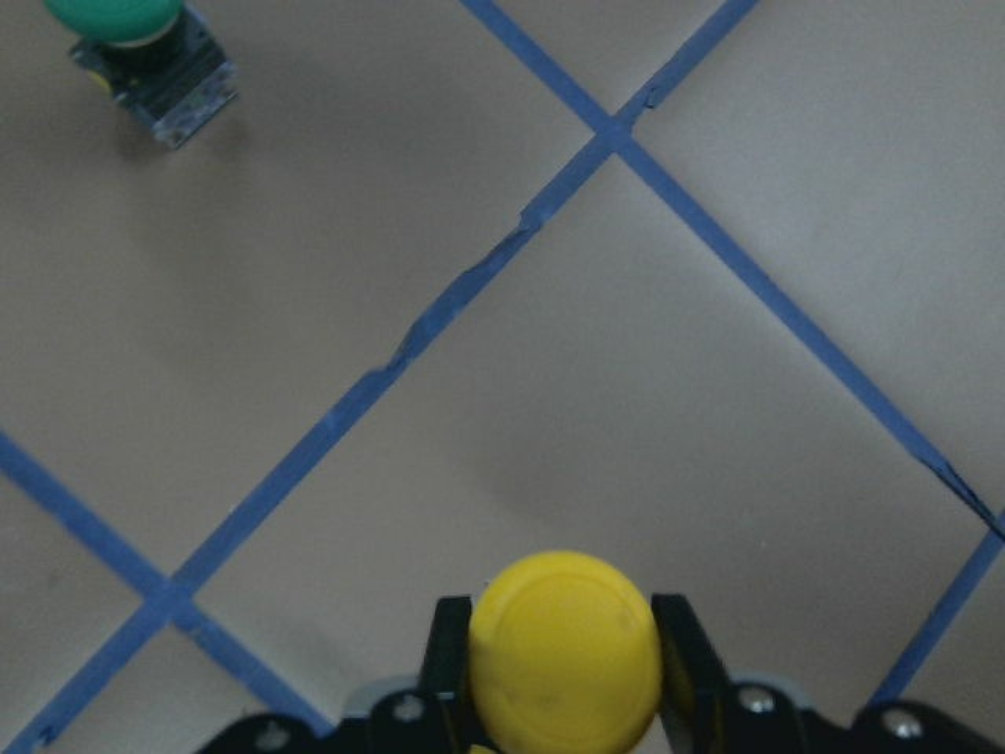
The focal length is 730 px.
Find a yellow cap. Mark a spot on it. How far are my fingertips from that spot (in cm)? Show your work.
Where the fingertips would meet: at (559, 640), depth ≈ 16.0 cm
Yellow cap: at (567, 668), depth ≈ 13.6 cm
Forward = object depth - fingertip depth = 13.6 - 16.0 = -2.4 cm
Right of the fingertips ≈ 0.0 cm
Down from the fingertips ≈ -0.3 cm
Straight-line distance = √(forward² + right² + down²) = √((-2.4)² + 0.0² + (-0.3)²) = 2.4 cm
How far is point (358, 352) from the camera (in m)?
0.26
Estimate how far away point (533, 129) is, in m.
0.28
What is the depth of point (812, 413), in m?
0.30
